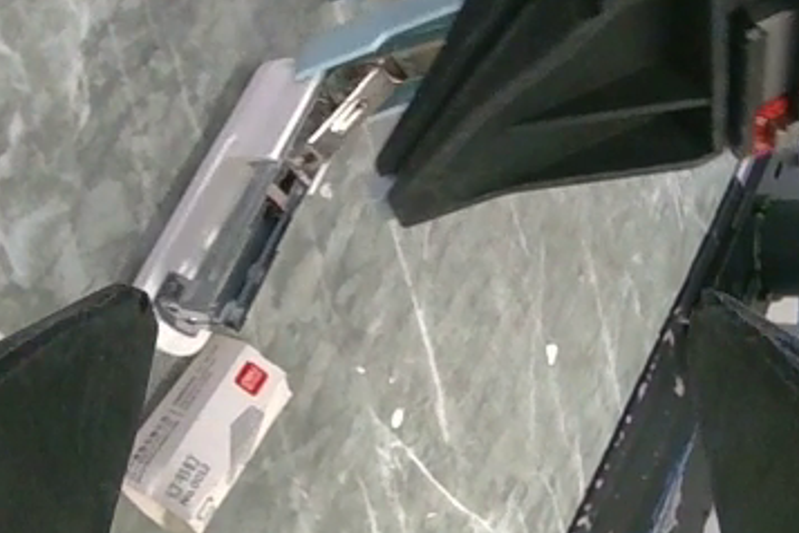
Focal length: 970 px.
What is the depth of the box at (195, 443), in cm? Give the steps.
Actual size ≈ 5.7 cm
Endpoints: (148, 516), (255, 351)
Apparent size = √((255 - 148)² + (516 - 351)²) = 197 px
Distance = focal length × actual size / apparent size = 970 × 5.7 / 197 = 28.1 cm
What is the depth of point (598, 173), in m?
0.23
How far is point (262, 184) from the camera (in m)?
0.29
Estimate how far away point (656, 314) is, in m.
0.54
